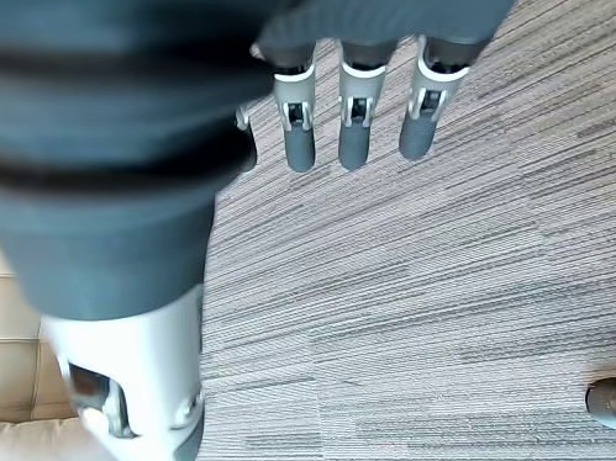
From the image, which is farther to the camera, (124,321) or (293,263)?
(293,263)

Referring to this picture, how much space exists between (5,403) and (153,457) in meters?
1.137

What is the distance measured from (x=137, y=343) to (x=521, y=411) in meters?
0.625

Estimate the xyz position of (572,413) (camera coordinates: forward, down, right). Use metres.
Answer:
(0.528, 0.239, 0.343)

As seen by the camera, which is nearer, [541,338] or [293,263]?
[541,338]

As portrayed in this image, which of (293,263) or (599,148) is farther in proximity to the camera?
(293,263)

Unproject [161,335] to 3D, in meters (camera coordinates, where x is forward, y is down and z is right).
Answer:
(0.081, 0.023, -0.032)

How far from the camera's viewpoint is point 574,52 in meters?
0.614

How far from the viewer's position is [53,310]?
71 mm

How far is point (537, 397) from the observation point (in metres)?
0.551

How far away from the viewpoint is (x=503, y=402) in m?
0.571

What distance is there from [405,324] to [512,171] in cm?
29.3

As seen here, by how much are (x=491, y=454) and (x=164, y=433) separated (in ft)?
1.971

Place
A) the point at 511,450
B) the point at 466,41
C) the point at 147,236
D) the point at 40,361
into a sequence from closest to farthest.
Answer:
1. the point at 147,236
2. the point at 466,41
3. the point at 511,450
4. the point at 40,361

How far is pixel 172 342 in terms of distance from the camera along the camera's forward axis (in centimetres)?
8.4

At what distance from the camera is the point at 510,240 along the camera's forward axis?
0.607 meters

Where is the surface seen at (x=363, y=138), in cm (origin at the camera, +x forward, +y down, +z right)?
(17.3, -4.0, 2.4)

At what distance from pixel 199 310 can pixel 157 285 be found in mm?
22

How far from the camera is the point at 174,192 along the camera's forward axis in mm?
60

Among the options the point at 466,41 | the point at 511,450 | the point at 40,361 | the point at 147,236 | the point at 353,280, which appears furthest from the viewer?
the point at 40,361

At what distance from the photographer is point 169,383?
0.092 meters

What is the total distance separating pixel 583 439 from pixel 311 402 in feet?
1.355

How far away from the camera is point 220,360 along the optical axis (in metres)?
0.885
